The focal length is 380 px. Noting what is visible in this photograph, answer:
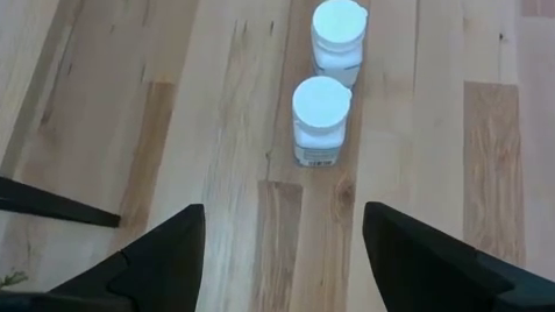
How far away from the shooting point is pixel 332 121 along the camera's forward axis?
252mm

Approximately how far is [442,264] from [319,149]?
8.37 inches

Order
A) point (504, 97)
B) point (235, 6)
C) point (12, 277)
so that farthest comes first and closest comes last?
point (235, 6), point (504, 97), point (12, 277)

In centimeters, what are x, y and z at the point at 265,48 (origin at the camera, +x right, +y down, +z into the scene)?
(-1.2, -10.5, 36.7)

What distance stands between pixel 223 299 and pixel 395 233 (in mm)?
242

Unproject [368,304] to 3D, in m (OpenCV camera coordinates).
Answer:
(0.070, 0.115, 0.296)

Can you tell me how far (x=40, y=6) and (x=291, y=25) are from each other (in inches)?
8.92

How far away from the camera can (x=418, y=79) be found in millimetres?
352

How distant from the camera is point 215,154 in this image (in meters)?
0.336

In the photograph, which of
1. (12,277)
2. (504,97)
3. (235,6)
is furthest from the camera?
(235,6)

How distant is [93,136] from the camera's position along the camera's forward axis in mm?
343

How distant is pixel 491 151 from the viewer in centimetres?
33.0

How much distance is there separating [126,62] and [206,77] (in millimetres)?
85

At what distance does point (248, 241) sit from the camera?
1.025 feet

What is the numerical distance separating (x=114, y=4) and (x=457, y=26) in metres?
0.347

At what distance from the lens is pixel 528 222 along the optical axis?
0.312m

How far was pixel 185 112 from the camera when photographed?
1.143 ft

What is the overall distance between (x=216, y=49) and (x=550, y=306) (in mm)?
354

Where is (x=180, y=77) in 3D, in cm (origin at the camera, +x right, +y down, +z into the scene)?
(-9.4, -7.6, 36.0)

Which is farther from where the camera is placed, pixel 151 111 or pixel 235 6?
pixel 235 6

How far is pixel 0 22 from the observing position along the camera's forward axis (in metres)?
0.211

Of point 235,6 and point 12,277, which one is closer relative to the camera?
point 12,277
